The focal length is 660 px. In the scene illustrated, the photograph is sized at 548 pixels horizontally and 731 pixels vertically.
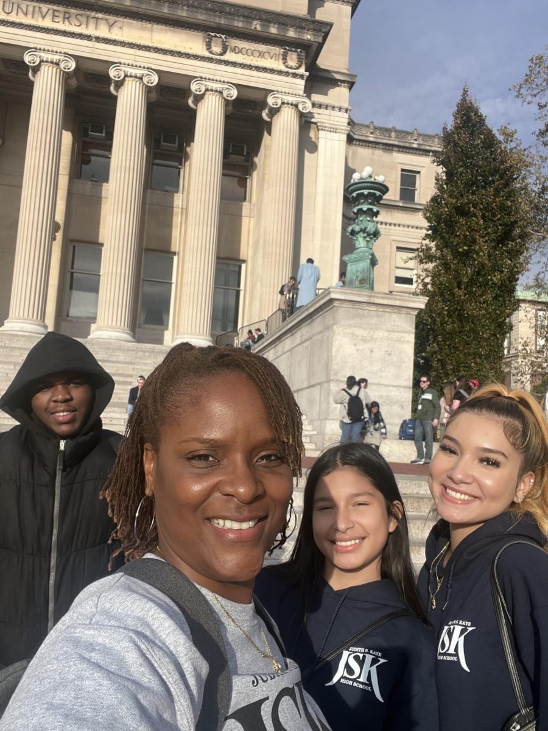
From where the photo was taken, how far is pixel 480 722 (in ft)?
7.20

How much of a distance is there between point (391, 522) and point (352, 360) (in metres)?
10.3

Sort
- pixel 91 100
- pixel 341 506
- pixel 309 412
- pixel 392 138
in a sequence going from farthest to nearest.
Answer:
1. pixel 392 138
2. pixel 91 100
3. pixel 309 412
4. pixel 341 506

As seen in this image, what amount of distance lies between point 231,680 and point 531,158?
63.7 feet

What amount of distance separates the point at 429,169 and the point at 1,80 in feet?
75.6

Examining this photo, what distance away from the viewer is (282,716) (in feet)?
3.91

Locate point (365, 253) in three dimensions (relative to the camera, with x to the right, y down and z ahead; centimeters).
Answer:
(188, -231, 1366)

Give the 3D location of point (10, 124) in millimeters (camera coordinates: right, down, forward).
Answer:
(-11003, -10062, 27766)

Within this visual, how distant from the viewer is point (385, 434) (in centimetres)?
1207

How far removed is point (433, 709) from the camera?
7.46ft

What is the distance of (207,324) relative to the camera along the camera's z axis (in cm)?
2462

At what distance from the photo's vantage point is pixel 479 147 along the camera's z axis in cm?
2516

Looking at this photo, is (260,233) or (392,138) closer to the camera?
(260,233)

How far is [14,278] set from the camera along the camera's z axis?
2339 centimetres

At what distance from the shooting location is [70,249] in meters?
28.4

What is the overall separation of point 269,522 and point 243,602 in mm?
164

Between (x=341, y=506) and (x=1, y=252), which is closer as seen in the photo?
(x=341, y=506)

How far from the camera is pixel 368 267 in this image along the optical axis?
13.7m

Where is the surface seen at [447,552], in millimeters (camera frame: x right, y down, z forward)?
(747, 802, 2855)

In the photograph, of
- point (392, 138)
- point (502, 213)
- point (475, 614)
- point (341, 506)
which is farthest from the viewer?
point (392, 138)

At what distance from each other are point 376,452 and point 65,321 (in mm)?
26716

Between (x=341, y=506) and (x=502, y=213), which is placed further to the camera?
(x=502, y=213)

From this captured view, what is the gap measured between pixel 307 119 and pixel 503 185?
28.8 ft
